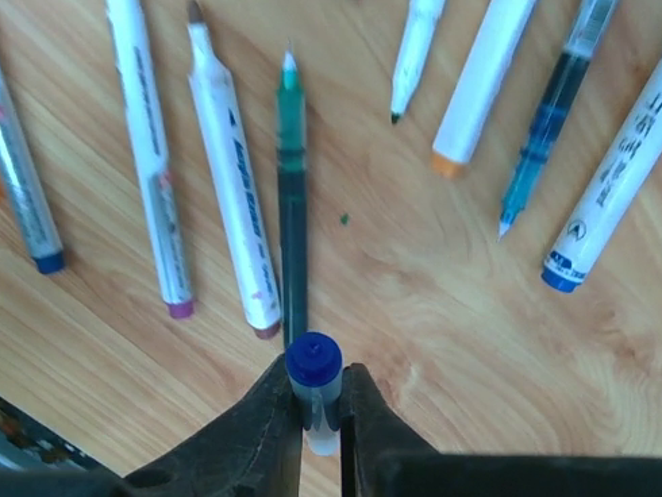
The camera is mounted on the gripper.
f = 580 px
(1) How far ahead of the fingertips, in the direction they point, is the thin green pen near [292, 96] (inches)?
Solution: Approximately 3.1 in.
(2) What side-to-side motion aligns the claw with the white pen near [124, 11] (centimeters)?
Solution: Probably 5.5 cm to the left.
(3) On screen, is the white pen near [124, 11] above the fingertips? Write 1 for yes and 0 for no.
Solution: 1.
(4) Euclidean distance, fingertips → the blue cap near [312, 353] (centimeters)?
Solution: Close to 4.1 cm.
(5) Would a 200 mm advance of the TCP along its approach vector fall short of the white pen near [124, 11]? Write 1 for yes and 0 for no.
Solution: 0
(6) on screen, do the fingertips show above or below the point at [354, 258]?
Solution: The fingertips appear below the point at [354, 258] in the photo.
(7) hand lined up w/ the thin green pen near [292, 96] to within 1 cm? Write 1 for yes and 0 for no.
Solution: 0
